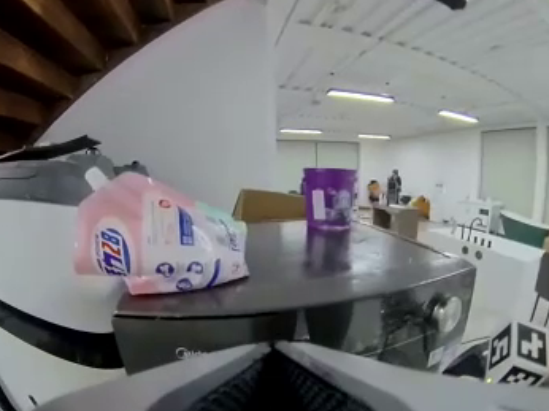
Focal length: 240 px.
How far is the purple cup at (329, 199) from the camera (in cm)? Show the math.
Real size ~ 13.0 cm
Opposite edges: (305, 199), (351, 199)
Size in the image = 351 - 305 = 46 px
Depth = focal length * real size / size in the image = 240 * 13.0 / 46 = 67.8 cm
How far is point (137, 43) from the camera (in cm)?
120.0
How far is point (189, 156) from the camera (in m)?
1.520
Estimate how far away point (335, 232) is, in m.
0.624
